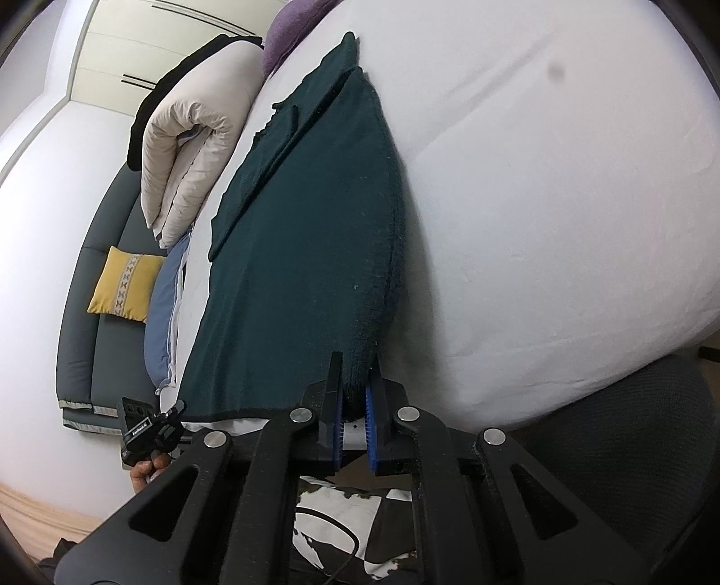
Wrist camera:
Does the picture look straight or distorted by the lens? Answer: It looks distorted, with a wide-angle lens stretching and curving things toward the edges.
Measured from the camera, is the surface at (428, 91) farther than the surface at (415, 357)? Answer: yes
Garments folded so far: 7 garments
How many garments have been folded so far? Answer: 7 garments
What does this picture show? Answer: A black gripper is at the edge of a white-covered bed with a dark green garment laid out on it, with bedding and cushions in the background.
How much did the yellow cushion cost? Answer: Can't tell from the photo.
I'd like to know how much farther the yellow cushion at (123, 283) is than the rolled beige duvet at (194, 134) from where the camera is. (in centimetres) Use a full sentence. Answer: Relative to the camera, the yellow cushion at (123, 283) is deeper than the rolled beige duvet at (194, 134) by 34.7 cm.
